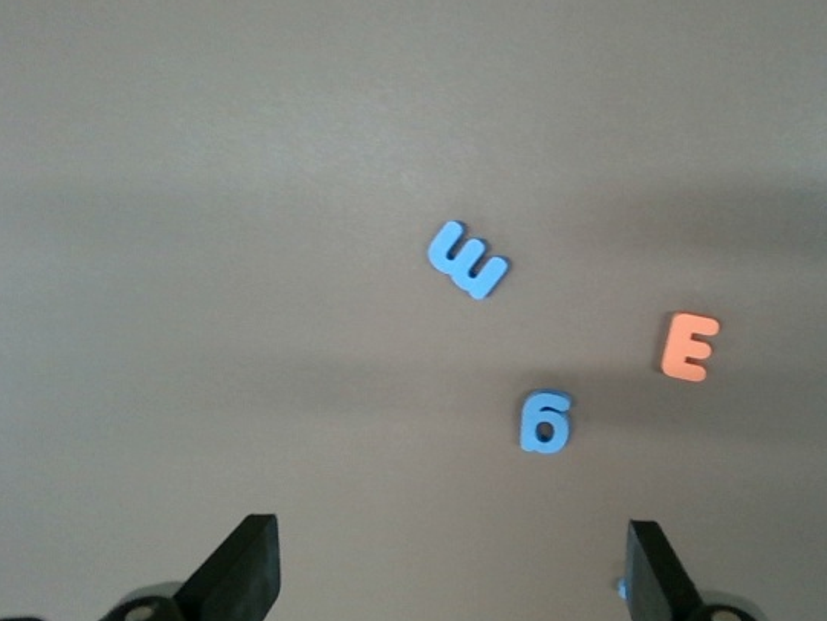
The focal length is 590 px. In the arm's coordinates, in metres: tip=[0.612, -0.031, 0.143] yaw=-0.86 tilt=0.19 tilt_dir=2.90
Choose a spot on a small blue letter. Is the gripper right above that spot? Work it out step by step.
Small blue letter: at (549, 406)
Where the gripper would land: (515, 388)
Error right in the picture ≈ 0.019 m
Error up in the picture ≈ -0.006 m
Picture right, in the arm's axes = (cos(yaw), sin(yaw)) = (cos(-0.86), sin(-0.86)) = (0.652, -0.758)
Picture up, in the arm's axes = (-sin(yaw), cos(yaw)) = (0.758, 0.652)
Move = error right * picture right + error up * picture up = 0.019 * (0.652, -0.758) + (-0.006) * (0.758, 0.652) = (0.008, -0.018) m
Goal = tip + move = (0.612, -0.031) + (0.008, -0.018) = (0.620, -0.049) m
Distance to move = sqrt(0.008^2 + (-0.018)^2) = 0.01970 m
Lined up (within 0.02 m)? 0.01970 < 0.02, so yes
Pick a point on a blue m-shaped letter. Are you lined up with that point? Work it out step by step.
Blue m-shaped letter: at (447, 260)
Where the gripper would land: (515, 388)
Error right in the picture ≈ -0.032 m
Error up in the picture ≈ 0.067 m
Picture right, in the arm's axes = (cos(yaw), sin(yaw)) = (cos(-0.86), sin(-0.86)) = (0.652, -0.758)
Picture up, in the arm's axes = (-sin(yaw), cos(yaw)) = (0.758, 0.652)
Move = error right * picture right + error up * picture up = -0.032 * (0.652, -0.758) + 0.067 * (0.758, 0.652) = (0.030, 0.068) m
Goal = tip + move = (0.612, -0.031) + (0.030, 0.068) = (0.642, 0.037) m
Distance to move = sqrt(0.030^2 + 0.068^2) = 0.074 m
Lined up (within 0.02 m)? 0.074 >= 0.02, so no
